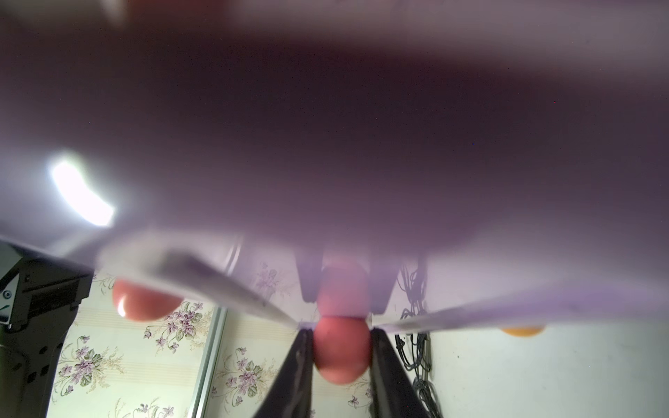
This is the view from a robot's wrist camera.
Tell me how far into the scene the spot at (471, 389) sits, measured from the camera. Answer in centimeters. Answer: 18 centimeters
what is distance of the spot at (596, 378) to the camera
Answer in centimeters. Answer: 10 centimeters
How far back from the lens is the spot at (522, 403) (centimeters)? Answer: 14 centimeters
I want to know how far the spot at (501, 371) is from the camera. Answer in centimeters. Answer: 16 centimeters
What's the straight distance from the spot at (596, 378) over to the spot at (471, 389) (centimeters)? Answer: 10 centimeters
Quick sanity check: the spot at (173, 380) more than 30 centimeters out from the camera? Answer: yes
